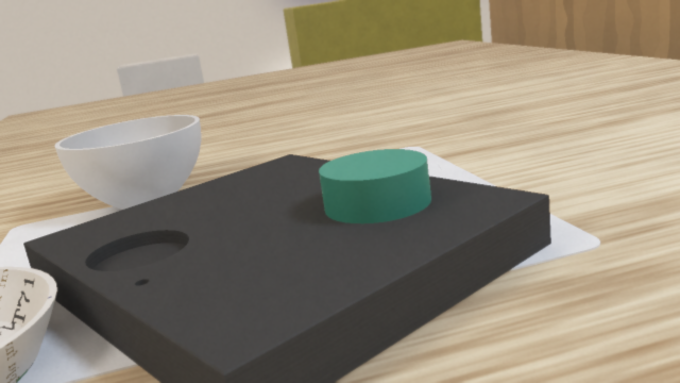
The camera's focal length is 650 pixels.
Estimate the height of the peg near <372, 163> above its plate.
approx. 0.018 metres

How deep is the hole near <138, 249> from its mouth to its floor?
approx. 0.006 metres

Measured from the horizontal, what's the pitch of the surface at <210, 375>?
approx. 90 deg

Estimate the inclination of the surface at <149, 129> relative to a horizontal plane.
approx. 83 deg

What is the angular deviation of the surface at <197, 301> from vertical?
approx. 90 deg

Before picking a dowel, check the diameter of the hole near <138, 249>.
approx. 0.041 metres

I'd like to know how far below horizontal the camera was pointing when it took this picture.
approx. 17 deg

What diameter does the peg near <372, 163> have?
approx. 0.046 metres

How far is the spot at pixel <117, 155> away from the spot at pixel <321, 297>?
approx. 0.202 metres

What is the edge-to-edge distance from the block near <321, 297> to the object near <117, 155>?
approx. 0.034 metres

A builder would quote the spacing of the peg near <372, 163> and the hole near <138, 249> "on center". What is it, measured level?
approx. 0.101 metres

